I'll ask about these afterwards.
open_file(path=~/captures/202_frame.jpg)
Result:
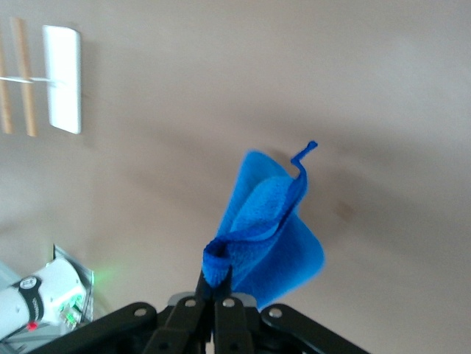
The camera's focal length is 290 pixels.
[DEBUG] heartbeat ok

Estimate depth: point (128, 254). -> 74.2 centimeters
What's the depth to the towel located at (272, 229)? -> 17.2 centimeters
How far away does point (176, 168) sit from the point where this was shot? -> 60.3 centimeters
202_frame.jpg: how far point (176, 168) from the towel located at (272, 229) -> 46.0 centimeters
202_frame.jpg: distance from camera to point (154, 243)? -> 68.5 centimeters
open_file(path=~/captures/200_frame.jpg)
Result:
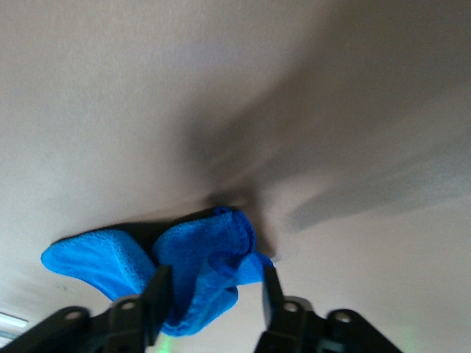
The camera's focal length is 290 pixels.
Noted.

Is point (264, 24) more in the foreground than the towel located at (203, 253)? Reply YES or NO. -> YES
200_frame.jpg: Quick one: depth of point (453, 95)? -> 9.8 centimeters
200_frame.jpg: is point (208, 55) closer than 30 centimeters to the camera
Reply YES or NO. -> YES
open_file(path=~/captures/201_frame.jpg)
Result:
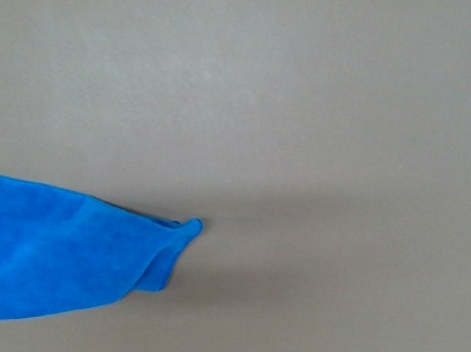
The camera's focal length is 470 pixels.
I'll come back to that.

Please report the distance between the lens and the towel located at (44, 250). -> 47.4 centimeters
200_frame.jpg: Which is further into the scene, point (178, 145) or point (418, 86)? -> point (178, 145)
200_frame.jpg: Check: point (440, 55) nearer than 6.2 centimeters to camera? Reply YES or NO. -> NO
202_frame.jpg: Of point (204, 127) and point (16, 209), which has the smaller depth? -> point (204, 127)
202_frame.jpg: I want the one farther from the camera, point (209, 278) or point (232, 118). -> point (232, 118)
